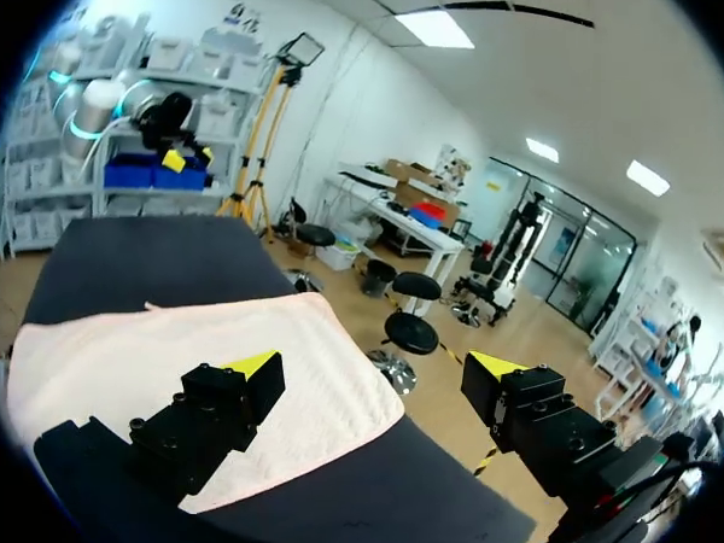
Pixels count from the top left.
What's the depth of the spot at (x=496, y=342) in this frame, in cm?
215.8 cm
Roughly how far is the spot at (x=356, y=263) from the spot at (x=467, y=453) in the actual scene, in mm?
1996 mm
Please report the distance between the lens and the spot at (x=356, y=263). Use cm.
259.8 cm
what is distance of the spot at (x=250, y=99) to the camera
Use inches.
57.0 in
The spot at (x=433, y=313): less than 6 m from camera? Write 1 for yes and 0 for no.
1
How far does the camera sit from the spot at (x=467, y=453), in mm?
1020 mm
